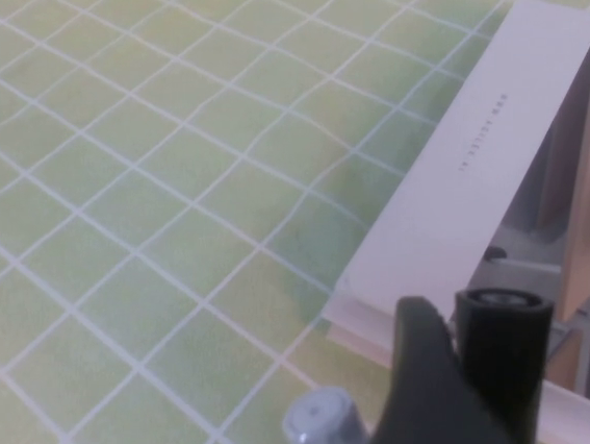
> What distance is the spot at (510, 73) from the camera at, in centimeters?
31.0 centimeters
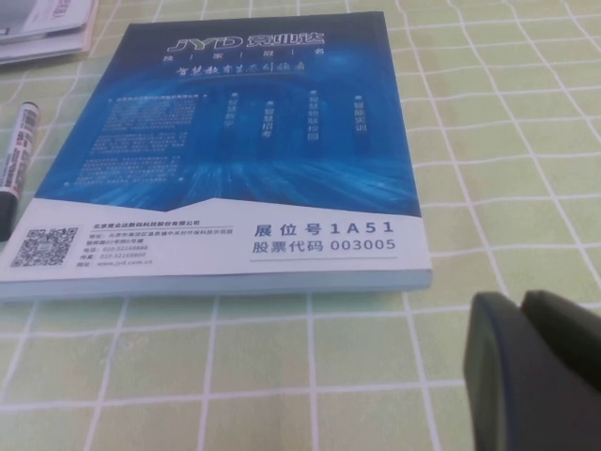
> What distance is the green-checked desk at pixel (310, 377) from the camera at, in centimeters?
25.5 centimeters
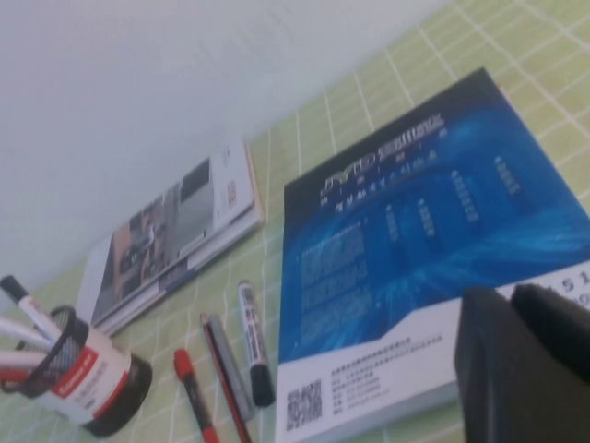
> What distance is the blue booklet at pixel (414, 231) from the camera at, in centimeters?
37.7 centimeters
